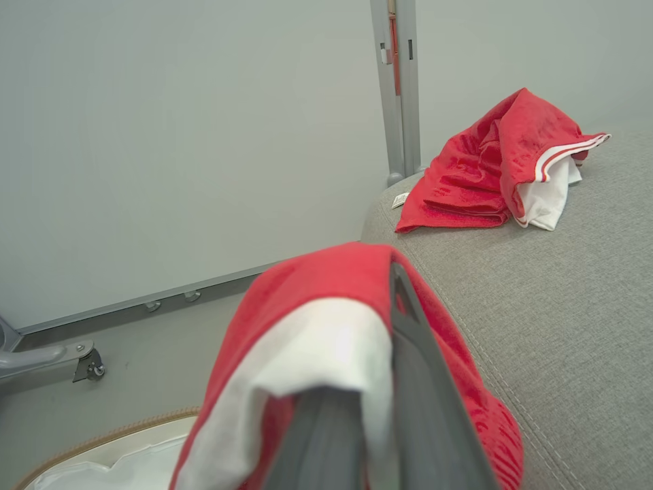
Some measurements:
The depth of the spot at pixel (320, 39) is 60.2 centimetres.
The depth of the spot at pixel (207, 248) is 79.3 centimetres.
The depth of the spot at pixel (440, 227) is 35.6 centimetres.
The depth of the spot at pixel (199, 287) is 84.4 centimetres.
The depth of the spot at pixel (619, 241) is 25.4 centimetres.
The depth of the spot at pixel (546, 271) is 25.7 centimetres.
